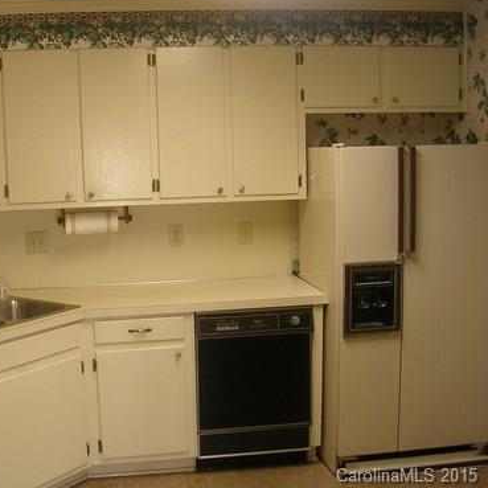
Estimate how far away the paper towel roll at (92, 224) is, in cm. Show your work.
Edges: (64, 224), (119, 221)
Real size ≈ 29.5 cm
Size in pixels = √((119 − 64)² + (224 − 221)²) = 55 px
Focal length ≈ 740 px
Distance from the camera = focal length × real size / size in pixels = 740 × 29.5 / 55 = 396.9 cm
